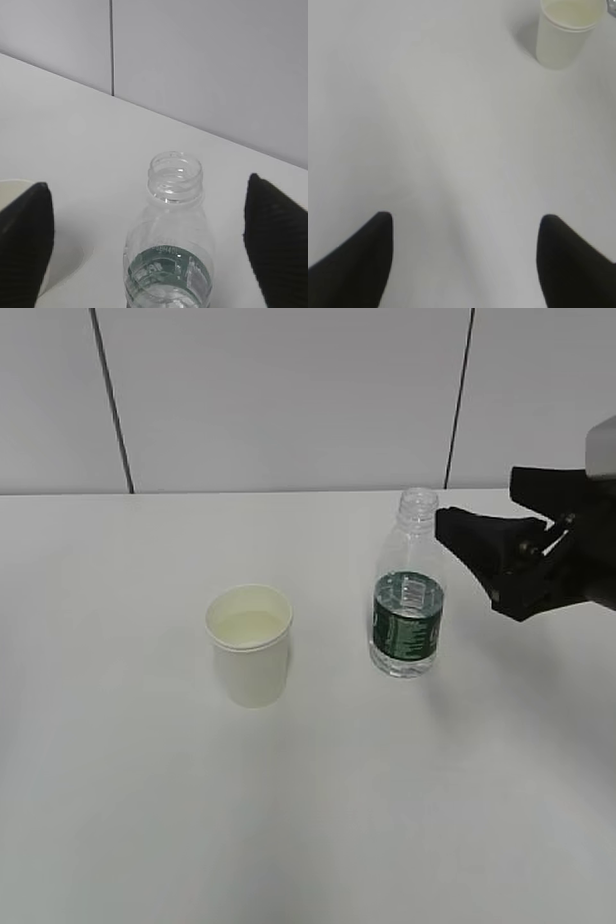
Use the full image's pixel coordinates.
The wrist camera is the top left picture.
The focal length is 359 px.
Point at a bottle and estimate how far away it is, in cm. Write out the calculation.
Pixel: (170, 257)
Opposite edges: (128, 234), (210, 234)
Span in pixels = 210 − 128 = 82 px
Actual span ≈ 5.1 cm
Distance from the camera = focal length × actual span ÷ span in pixels = 359 × 5.1 ÷ 82 = 22.3 cm
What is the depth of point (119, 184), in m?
0.446
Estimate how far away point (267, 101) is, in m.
0.477
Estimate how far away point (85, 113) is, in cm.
60.0
